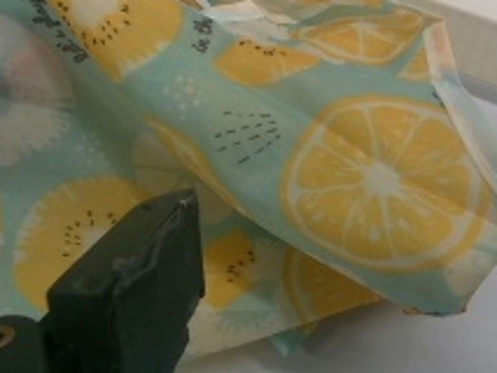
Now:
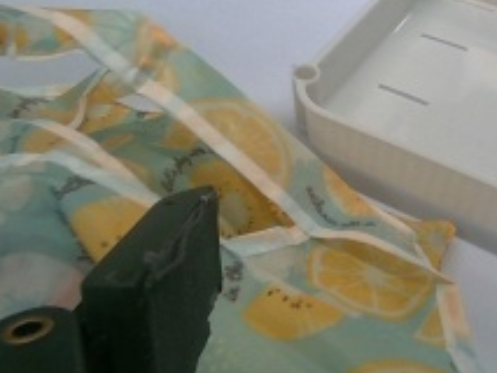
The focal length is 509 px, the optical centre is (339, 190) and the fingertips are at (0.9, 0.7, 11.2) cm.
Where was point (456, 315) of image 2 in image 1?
[441, 50]
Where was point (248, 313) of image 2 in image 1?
[218, 62]
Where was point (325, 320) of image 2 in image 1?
[300, 64]
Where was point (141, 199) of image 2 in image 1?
out of view
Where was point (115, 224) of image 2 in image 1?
out of view
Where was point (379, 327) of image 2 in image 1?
[360, 69]
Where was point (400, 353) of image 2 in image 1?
[380, 88]
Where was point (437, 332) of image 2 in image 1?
[422, 68]
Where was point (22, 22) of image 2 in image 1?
out of view
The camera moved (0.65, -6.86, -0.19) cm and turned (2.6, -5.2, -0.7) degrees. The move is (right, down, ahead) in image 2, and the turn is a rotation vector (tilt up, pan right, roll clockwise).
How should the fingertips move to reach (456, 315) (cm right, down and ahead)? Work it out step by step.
In image 1: (441, 50)
Lens distortion: small
Without the rotation = (441, 50) rotated by (-2.6, 5.2, 0.7) degrees = (490, 73)
Parallax in y = 73 − 315 = -242 px
Pixels from centre = 73 − 190 = -117 px
Depth = (focal length × move down − pixels from centre × move ahead) ÷ parallax = (509 × (-6.86) − (-117) × (-0.19)) ÷ (-242) = (-3491.74 − 22.23) ÷ (-242) = -3513.97 ÷ (-242) = 14.5 cm
Right of the camera = (x − centre x) × depth ÷ focal length = (456 − 339) × 14.5 ÷ 509 = 3.3 cm
Down from the camera = (y − centre y) × depth ÷ focal length = (315 − 190) × 14.5 ÷ 509 = 3.6 cm
From the fingertips = (right, down, depth) − fingertips = (3.3, 3.6, 14.5) − (0.9, 0.7, 11.2) = (2.4, 2.9, 3.3) cm
Would closing now pinch that exact spot? no
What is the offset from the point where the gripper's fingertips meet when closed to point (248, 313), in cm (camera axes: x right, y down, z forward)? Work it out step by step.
In image 1: (218, 62)
Lens distortion: small
Without the rotation = (218, 62) rotated by (-2.6, 5.2, 0.7) degrees = (268, 87)
Parallax in y = 87 − 313 = -226 px
Pixels from centre = 87 − 190 = -103 px
Depth = (focal length × move down − pixels from centre × move ahead) ÷ parallax = (509 × (-6.86) − (-103) × (-0.19)) ÷ (-226) = (-3491.74 − 19.57) ÷ (-226) = -3511.31 ÷ (-226) = 15.5 cm
Right of the camera = (x − centre x) × depth ÷ focal length = (248 − 339) × 15.5 ÷ 509 = -2.8 cm
Down from the camera = (y − centre y) × depth ÷ focal length = (313 − 190) × 15.5 ÷ 509 = 3.7 cm
From the fingertips = (right, down, depth) − fingertips = (-2.8, 3.7, 15.5) − (0.9, 0.7, 11.2) = (-3.7, 3.0, 4.3) cm
Would closing now pinch that exact spot? no
